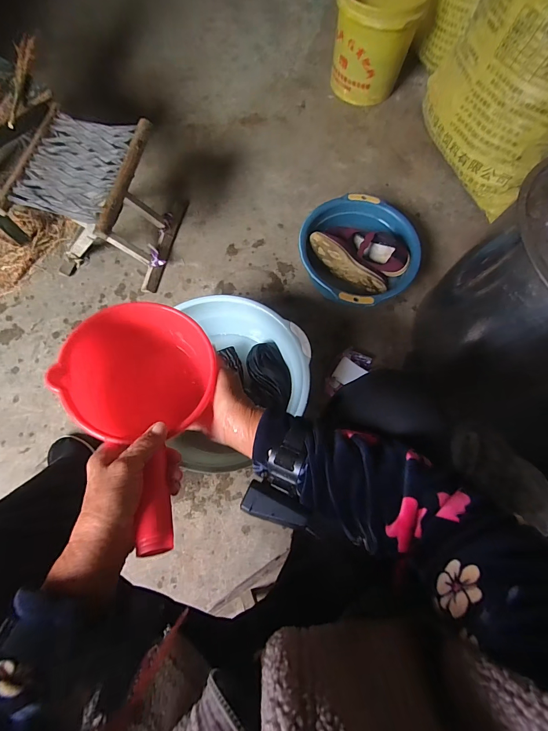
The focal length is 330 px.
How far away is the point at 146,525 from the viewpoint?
0.997 ft

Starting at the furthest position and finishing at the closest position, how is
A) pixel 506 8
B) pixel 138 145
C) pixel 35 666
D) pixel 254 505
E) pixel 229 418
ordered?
pixel 506 8 > pixel 138 145 > pixel 229 418 > pixel 254 505 > pixel 35 666

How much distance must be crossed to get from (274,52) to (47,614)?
213.5 cm

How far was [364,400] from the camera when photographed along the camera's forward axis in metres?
0.364

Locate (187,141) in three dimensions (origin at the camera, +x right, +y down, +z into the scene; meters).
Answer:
(-0.311, -0.805, 1.187)

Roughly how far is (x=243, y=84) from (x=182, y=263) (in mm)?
986

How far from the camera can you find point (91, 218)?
2.291 feet

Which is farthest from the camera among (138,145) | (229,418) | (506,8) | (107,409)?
(506,8)

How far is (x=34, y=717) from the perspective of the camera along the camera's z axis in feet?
0.727

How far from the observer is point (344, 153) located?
1.179 metres

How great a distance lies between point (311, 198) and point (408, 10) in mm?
757

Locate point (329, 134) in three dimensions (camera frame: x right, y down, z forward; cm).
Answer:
(20.6, -86.0, 122.7)

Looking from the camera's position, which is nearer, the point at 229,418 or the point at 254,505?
the point at 254,505

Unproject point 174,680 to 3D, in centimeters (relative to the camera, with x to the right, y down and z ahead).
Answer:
(-9.3, 29.3, 30.6)

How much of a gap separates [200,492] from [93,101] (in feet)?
4.929

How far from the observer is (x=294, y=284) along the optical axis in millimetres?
947

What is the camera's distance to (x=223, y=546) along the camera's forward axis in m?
0.731

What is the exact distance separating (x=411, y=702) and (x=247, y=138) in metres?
1.426

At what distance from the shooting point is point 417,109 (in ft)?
4.340

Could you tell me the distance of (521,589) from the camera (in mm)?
192

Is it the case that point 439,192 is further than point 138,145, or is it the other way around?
point 439,192

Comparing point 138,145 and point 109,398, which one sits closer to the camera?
point 109,398

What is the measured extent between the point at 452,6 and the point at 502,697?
201.1cm
